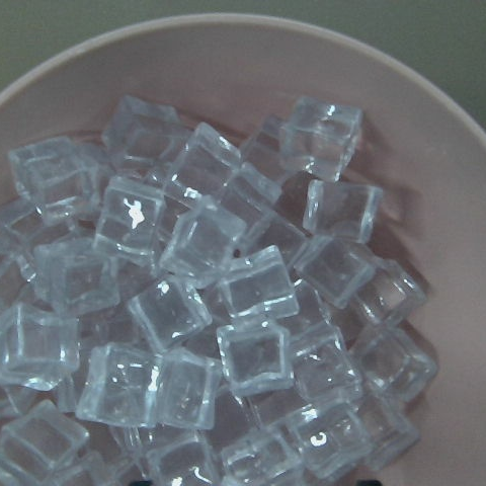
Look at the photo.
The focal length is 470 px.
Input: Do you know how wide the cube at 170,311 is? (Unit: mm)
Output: 24 mm.
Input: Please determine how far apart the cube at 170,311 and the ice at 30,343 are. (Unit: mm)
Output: 48 mm.
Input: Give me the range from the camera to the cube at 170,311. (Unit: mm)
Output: 168 mm.
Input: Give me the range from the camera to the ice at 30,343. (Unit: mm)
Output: 157 mm.
